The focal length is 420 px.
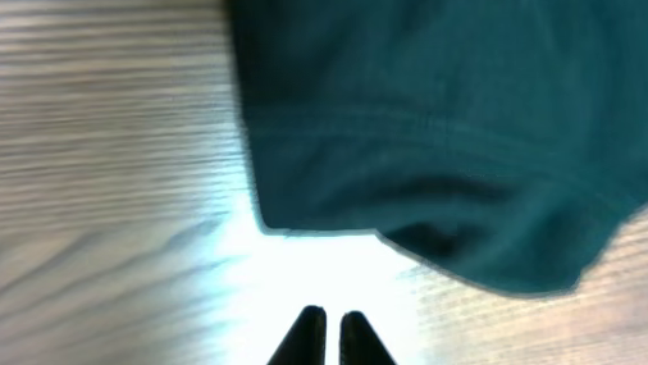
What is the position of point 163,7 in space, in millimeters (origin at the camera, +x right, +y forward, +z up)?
(-49, 128, 54)

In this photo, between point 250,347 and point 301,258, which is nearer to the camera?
point 301,258

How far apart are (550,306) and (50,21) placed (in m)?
0.255

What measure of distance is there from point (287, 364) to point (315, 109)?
10.0cm

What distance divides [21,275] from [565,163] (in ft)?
0.748

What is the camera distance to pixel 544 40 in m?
0.150

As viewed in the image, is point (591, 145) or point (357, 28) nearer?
point (357, 28)

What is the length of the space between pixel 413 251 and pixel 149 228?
11.1cm

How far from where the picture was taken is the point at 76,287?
17.3cm

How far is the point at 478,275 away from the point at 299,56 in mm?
129

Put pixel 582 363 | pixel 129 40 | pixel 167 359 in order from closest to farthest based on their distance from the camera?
pixel 129 40, pixel 167 359, pixel 582 363

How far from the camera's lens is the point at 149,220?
163mm

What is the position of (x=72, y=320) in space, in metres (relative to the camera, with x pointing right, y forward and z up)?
(-0.108, 0.181, -0.060)

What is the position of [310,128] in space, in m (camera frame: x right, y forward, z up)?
(-0.005, 0.152, 0.020)

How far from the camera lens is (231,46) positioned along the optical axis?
0.447ft

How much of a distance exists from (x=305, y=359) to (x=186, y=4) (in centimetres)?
11.1

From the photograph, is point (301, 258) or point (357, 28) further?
point (301, 258)

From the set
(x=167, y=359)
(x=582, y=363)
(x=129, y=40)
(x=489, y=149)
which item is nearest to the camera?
(x=129, y=40)

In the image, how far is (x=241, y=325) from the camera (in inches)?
7.75

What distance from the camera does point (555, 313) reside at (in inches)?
8.88

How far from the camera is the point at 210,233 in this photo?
17.0cm

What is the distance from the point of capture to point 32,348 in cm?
18.6

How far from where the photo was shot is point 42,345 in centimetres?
18.6
